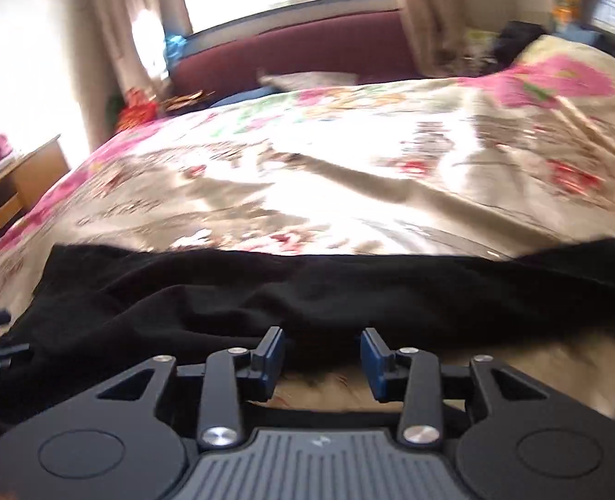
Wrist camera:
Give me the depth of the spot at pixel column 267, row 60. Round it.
1.95 m.
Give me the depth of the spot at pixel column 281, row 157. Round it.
0.62 m.
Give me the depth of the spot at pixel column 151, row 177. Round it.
0.71 m.
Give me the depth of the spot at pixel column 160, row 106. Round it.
2.08 m.
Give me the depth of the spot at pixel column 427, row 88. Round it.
0.90 m.
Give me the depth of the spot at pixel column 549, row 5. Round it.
1.09 m.
